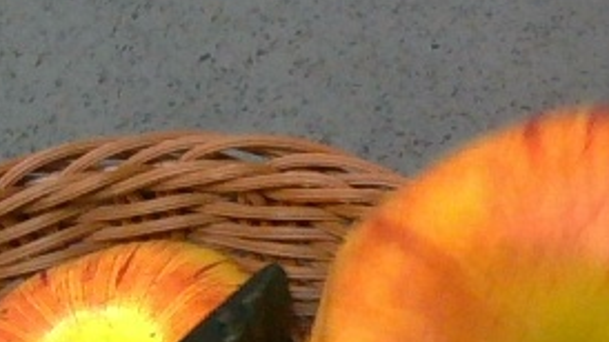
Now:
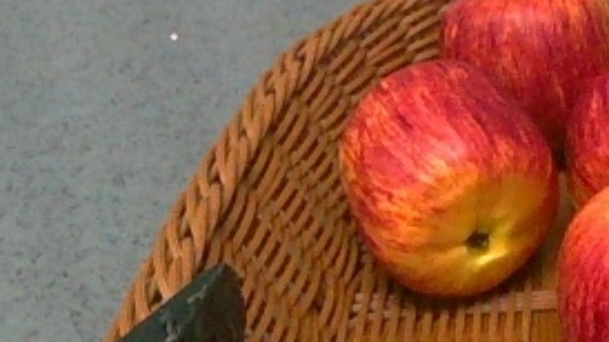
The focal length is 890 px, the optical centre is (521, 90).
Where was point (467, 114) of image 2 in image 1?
out of view
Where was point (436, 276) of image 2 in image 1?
out of view
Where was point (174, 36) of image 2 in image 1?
out of view
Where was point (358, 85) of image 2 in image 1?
out of view
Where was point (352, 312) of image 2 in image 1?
out of view
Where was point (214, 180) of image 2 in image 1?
out of view
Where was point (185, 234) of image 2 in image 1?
out of view
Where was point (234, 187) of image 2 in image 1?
out of view
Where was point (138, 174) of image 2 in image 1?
out of view
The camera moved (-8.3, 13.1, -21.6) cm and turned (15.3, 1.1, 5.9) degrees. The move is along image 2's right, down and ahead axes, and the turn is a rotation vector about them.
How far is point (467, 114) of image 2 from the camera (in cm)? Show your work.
Match in image 1: out of view, so can't triangulate
Depth: about 26.8 cm
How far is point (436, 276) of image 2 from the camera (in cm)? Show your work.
Match in image 1: out of view, so can't triangulate
Depth: about 27.3 cm
